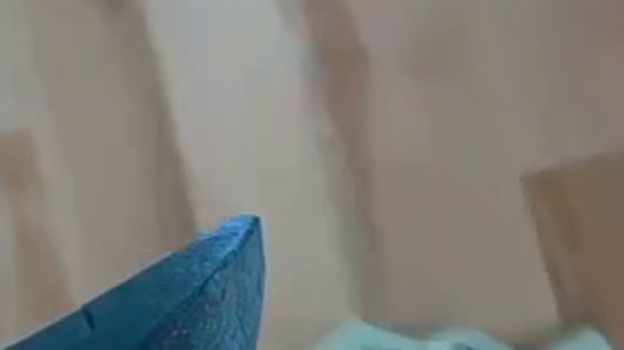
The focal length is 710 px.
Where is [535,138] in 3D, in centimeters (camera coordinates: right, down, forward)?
(5.6, -0.9, 17.3)

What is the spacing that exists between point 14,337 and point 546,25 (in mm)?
174

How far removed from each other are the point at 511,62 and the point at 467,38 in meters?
0.013

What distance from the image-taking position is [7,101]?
0.219 meters

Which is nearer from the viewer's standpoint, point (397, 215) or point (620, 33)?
point (620, 33)

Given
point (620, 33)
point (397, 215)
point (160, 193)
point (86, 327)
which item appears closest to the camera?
point (86, 327)

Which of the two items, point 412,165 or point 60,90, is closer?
point 412,165

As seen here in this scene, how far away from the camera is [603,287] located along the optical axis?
17.0cm

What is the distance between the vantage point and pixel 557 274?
174 mm

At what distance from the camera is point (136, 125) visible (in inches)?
8.12

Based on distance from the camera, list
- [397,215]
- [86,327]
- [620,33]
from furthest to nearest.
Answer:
[397,215] > [620,33] > [86,327]

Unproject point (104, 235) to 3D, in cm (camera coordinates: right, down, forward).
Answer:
(-5.7, 1.6, 21.2)

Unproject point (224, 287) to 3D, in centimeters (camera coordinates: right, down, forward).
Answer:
(-1.0, 1.4, 9.1)

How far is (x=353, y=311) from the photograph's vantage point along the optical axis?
7.51 inches

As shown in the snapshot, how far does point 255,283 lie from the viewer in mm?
104

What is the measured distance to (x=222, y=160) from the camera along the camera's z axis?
199mm

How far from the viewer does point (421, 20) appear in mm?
180

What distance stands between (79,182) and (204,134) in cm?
4.1

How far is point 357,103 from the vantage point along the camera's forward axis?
0.186 meters

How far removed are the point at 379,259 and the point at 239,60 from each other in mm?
65

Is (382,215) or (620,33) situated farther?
(382,215)
